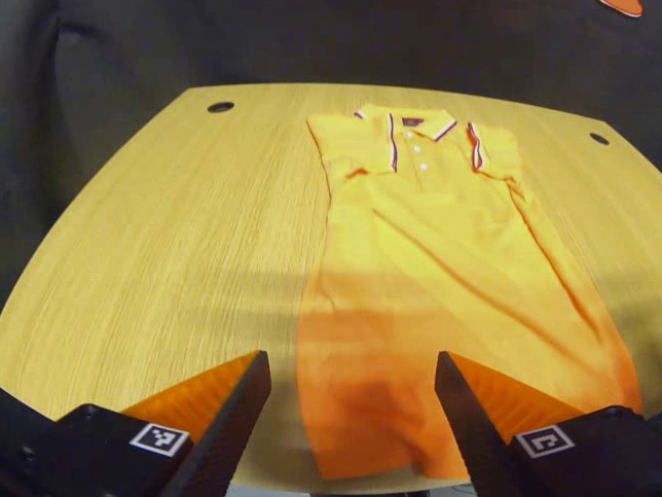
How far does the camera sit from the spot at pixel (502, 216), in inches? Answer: About 13.3 inches.
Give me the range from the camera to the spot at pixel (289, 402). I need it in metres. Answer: About 0.212 metres.
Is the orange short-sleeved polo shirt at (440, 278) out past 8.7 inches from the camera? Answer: Yes.
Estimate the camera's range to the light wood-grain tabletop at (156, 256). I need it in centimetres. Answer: About 31.0 centimetres.
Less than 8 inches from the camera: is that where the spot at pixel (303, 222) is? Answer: No.
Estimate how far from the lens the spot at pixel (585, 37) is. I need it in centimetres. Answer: About 42.4 centimetres.
